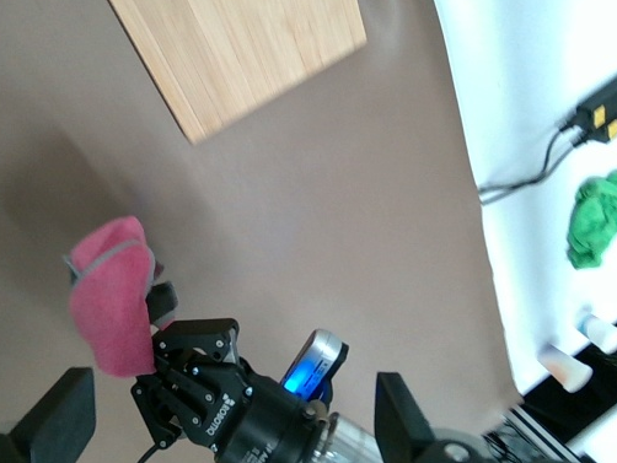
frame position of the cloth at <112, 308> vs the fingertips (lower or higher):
Higher.
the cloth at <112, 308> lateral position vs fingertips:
Left by 10.7 centimeters.
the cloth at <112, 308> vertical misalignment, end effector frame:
Down by 2.5 centimeters.
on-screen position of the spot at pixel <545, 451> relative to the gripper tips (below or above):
Below.
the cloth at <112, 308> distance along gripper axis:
19.8 centimeters.
